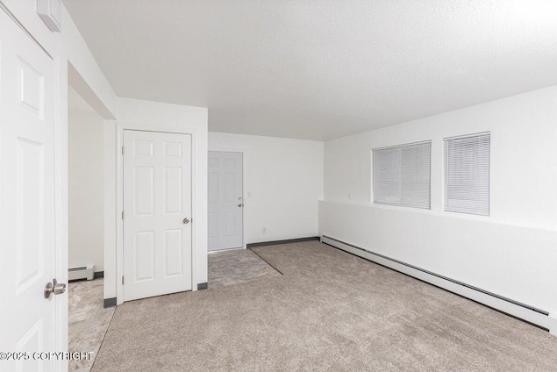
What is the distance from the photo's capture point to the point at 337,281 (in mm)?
3720

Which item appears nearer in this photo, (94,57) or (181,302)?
(94,57)

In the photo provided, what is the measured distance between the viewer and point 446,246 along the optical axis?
3.49 metres

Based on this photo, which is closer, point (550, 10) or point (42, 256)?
point (42, 256)

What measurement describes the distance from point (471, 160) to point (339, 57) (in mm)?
2528

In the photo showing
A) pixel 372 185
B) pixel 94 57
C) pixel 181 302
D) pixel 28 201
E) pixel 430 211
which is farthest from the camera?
pixel 372 185

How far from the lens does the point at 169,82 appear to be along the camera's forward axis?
2.55 meters

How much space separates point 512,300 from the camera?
280 centimetres

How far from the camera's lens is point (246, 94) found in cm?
291

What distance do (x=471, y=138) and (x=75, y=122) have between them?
18.2 ft

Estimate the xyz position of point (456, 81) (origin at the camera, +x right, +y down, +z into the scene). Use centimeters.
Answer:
(171, -101, 247)

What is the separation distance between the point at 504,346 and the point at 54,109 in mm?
3751

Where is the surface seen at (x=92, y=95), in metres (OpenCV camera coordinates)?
(-1.54, -0.75, 2.11)

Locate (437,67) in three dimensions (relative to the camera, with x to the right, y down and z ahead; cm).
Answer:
(136, -101, 219)

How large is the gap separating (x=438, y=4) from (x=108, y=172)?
3.35 meters

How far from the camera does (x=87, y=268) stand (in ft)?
12.3

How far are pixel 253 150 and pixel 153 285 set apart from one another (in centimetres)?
328

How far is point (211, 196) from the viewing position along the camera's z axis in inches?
204

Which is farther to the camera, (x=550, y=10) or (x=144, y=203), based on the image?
(x=144, y=203)

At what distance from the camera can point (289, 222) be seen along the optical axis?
5.99 meters

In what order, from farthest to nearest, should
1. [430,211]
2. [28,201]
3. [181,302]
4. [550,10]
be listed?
1. [430,211]
2. [181,302]
3. [550,10]
4. [28,201]

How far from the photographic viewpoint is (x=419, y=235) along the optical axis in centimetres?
386

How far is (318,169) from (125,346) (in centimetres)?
501
